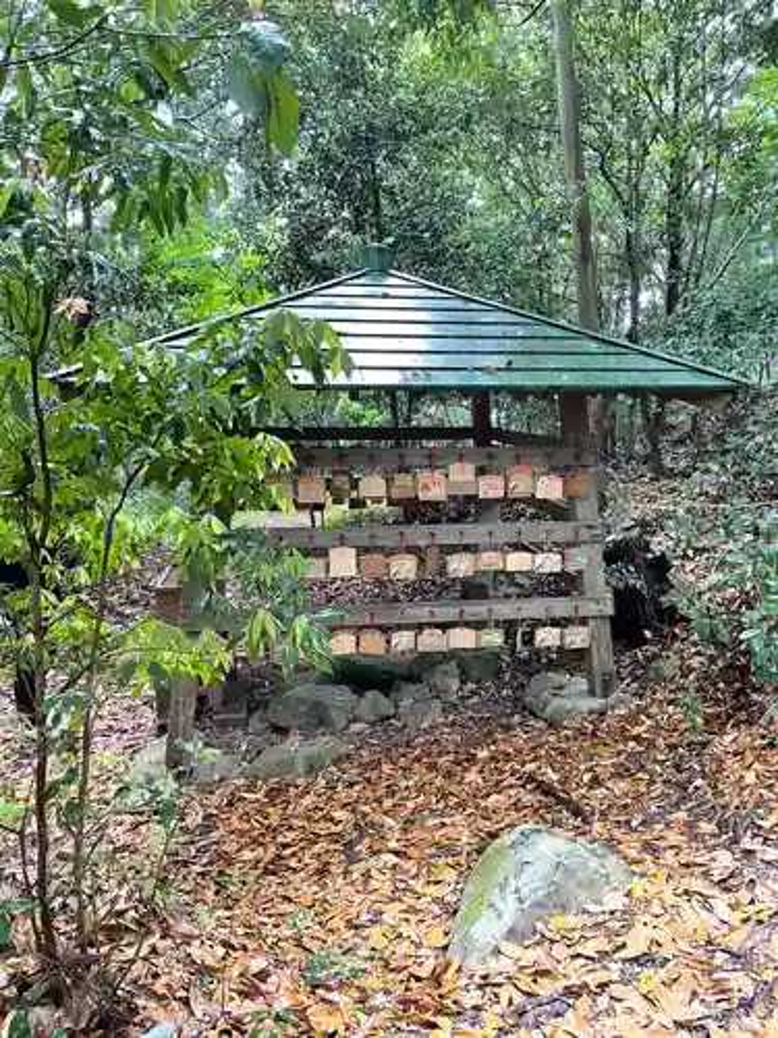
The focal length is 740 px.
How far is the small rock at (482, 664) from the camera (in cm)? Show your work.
Endpoints: (456, 663), (503, 663)
Actual size ≈ 34.7 cm
Apparent size = 503 - 456 = 47 px
Depth = focal length · actual size / apparent size = 740 · 34.7 / 47 = 546.3 cm
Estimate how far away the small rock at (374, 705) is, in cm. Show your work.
Endpoints: (353, 711), (394, 711)
Actual size ≈ 27.7 cm
Apparent size = 394 - 353 = 41 px
Depth = focal length · actual size / apparent size = 740 · 27.7 / 41 = 500.0 cm
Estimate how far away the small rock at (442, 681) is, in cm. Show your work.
Endpoints: (444, 662), (444, 702)
Actual size ≈ 28.8 cm
Apparent size = 702 - 662 = 40 px
Depth = focal length · actual size / apparent size = 740 · 28.8 / 40 = 532.8 cm
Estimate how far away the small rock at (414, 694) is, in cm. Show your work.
Endpoints: (390, 695), (432, 695)
Actual size ≈ 30.2 cm
Apparent size = 432 - 390 = 42 px
Depth = focal length · actual size / apparent size = 740 · 30.2 / 42 = 532.1 cm
